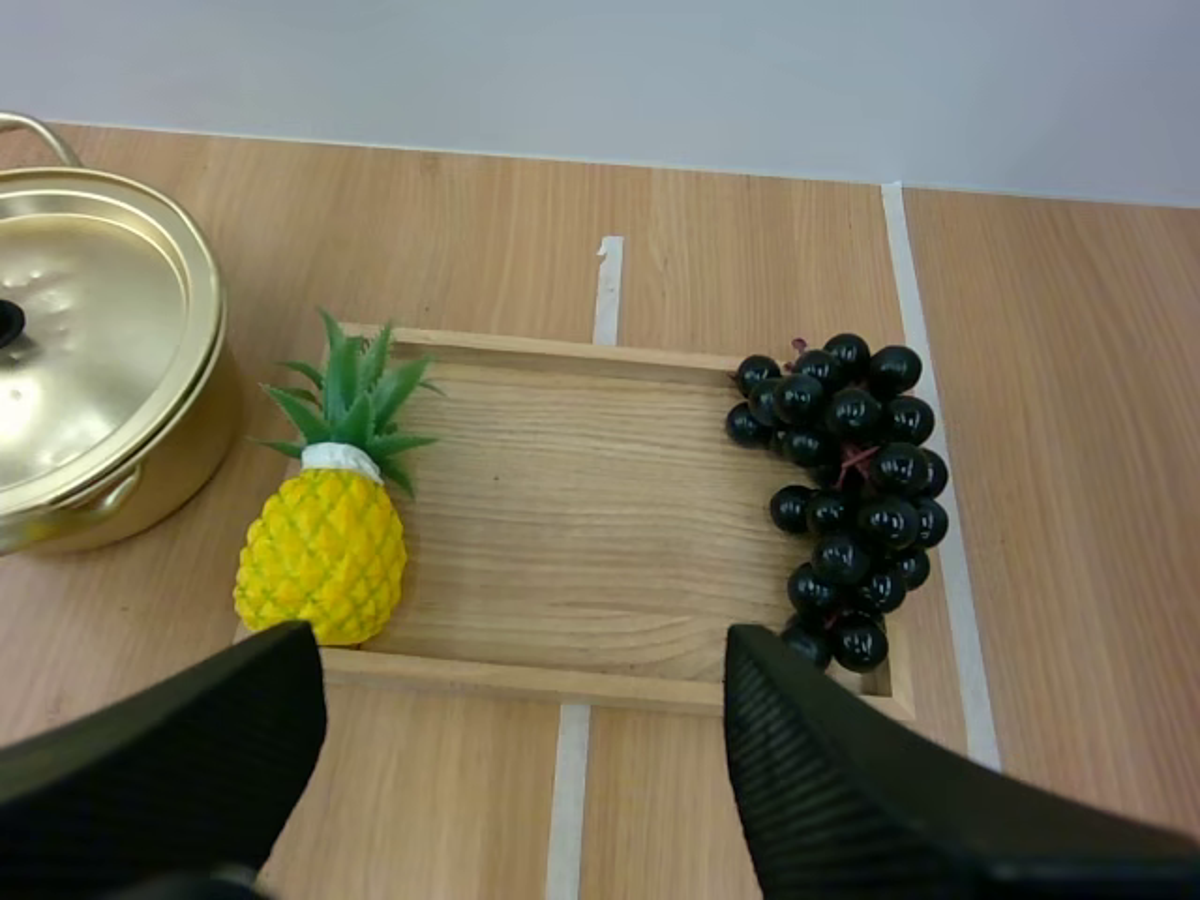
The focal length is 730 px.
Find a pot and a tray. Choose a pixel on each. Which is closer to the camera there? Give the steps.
Pot: pixel (119, 374), depth ≈ 27.6 cm
Tray: pixel (589, 533), depth ≈ 32.0 cm
Comparison: 27.6 < 32.0
Answer: pot
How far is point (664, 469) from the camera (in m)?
0.335
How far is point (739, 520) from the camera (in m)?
0.325
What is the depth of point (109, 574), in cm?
31.3
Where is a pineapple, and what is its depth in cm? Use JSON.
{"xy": [323, 554], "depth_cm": 25.2}
